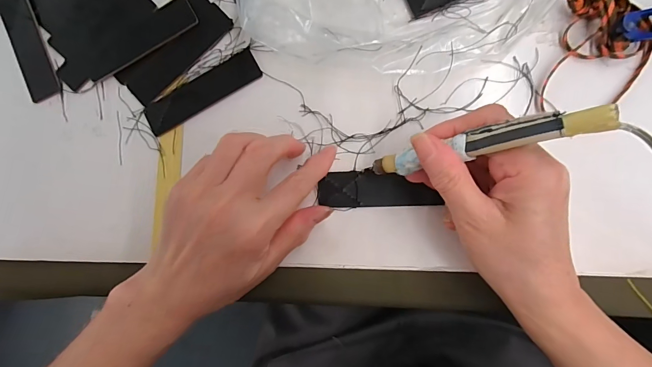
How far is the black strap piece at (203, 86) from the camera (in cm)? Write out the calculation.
Edges: (148, 124), (256, 61)
True span ≈ 9.4 cm
Apparent span = √((256 - 148)² + (124 - 61)²) = 125 px
Focal length ≈ 350 px
Depth = focal length · true span / apparent span = 350 · 9.4 / 125 = 26.3 cm
